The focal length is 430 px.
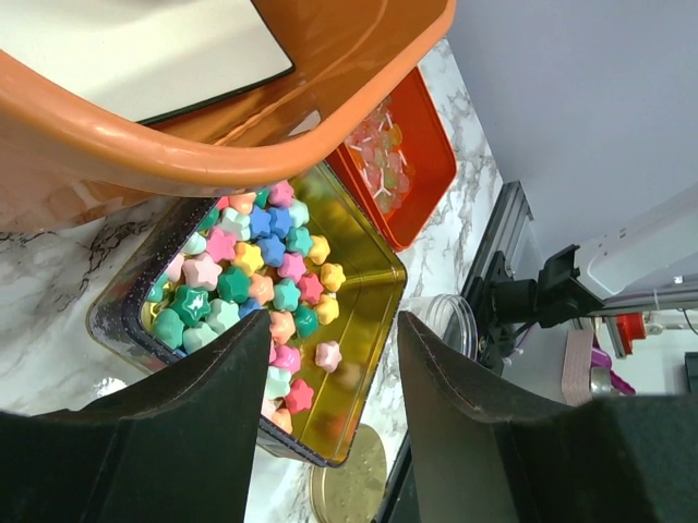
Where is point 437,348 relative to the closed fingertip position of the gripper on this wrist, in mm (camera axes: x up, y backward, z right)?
(-1, 44, 27)

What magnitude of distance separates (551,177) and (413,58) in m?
0.712

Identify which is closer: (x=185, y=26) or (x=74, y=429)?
(x=74, y=429)

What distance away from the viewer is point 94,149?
7.3 centimetres

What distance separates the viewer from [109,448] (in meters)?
0.049

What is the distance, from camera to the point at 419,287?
1.595 ft

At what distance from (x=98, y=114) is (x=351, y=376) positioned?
27.7 centimetres

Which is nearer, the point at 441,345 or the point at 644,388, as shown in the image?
the point at 441,345

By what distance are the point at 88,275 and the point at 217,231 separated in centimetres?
7.3

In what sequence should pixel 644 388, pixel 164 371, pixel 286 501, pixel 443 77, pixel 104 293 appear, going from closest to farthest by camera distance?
pixel 164 371
pixel 104 293
pixel 286 501
pixel 443 77
pixel 644 388

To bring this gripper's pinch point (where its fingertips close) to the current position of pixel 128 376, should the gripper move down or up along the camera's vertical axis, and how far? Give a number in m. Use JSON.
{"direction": "down", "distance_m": 0.041}

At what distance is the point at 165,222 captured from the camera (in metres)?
0.248

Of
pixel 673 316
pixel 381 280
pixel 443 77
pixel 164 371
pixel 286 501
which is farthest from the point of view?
pixel 673 316

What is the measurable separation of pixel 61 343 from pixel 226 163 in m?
0.175

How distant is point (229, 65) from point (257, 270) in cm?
13.4

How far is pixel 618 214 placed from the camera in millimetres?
778

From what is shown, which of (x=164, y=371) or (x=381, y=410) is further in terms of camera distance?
(x=381, y=410)

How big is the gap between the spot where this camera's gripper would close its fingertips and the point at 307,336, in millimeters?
173

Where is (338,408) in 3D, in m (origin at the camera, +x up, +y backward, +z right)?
(-0.103, -0.309, -0.010)

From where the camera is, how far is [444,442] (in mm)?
73

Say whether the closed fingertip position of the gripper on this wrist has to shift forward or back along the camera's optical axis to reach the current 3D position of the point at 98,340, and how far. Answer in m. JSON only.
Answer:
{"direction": "forward", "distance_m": 0.069}

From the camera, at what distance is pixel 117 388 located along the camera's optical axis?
0.225 meters

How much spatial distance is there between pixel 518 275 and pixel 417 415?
28.03 inches

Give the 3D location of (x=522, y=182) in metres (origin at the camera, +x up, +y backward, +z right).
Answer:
(0.163, -0.821, 0.330)

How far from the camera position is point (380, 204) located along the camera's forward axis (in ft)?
1.421

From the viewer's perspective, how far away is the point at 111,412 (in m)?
0.064

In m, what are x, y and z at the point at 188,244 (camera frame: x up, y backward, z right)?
(0.013, -0.245, -0.094)
